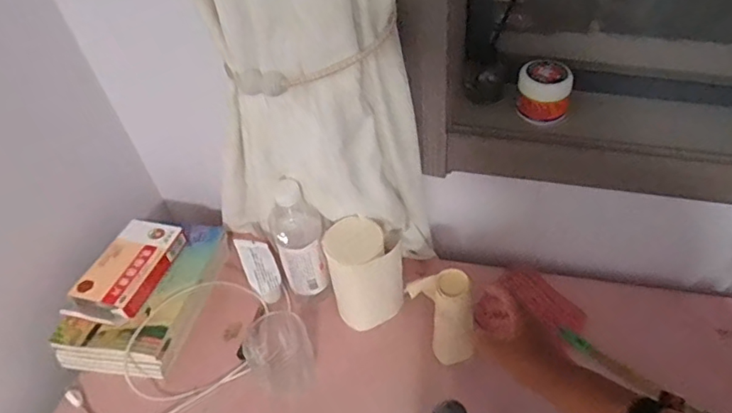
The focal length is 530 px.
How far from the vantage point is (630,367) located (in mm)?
686

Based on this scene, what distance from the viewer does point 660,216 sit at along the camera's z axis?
68.4 cm

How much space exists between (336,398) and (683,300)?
1.714 ft

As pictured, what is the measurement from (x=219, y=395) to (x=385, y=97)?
0.43m

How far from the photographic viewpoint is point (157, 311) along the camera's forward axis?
0.77m

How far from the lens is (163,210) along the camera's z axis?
0.98 meters

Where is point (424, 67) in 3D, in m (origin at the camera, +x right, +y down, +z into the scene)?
(0.069, -0.161, 0.606)

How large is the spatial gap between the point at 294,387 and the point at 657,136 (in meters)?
0.60

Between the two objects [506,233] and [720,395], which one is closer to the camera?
[720,395]

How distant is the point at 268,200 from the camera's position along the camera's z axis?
716mm

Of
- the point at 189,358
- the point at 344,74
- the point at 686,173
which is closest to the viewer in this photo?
the point at 344,74

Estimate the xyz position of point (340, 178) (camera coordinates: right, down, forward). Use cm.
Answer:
(-2.7, -3.4, 64.7)

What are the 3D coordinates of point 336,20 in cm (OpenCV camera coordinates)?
(-2.6, -16.9, 48.5)

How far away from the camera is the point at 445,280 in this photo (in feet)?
2.04

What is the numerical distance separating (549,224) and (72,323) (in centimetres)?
65.2

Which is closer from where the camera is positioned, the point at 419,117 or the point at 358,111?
the point at 358,111

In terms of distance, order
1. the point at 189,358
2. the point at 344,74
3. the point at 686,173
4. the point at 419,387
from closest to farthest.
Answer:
1. the point at 344,74
2. the point at 686,173
3. the point at 419,387
4. the point at 189,358

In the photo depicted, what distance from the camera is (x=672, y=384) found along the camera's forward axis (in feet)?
2.16

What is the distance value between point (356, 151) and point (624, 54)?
55.8 cm

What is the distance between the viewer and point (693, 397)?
64.4 cm

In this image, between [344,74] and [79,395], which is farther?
[79,395]

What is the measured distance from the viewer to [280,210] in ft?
2.26

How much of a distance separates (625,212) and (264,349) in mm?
524
